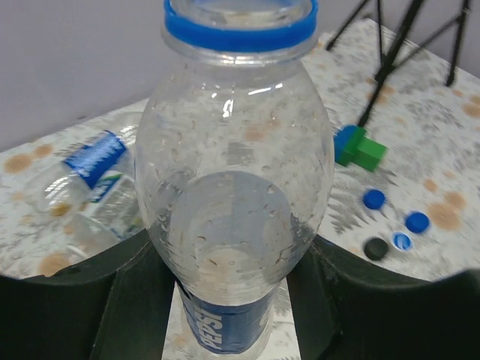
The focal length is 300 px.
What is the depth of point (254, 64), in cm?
6.2
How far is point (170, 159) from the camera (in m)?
0.07
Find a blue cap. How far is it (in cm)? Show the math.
Position in the image: (417, 223)
Edges: (409, 214), (425, 230)
Size in pixels = √((425 − 409)² + (230 − 214)²) = 23 px
Real size ≈ 3.0 cm
Distance from the camera = focal length × real size / size in pixels = 300 × 3.0 / 23 = 39.1 cm
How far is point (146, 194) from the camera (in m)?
0.08
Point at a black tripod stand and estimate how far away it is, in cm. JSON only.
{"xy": [459, 19], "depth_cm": 49.7}
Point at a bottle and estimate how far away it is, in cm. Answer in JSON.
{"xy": [234, 146], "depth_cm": 7.3}
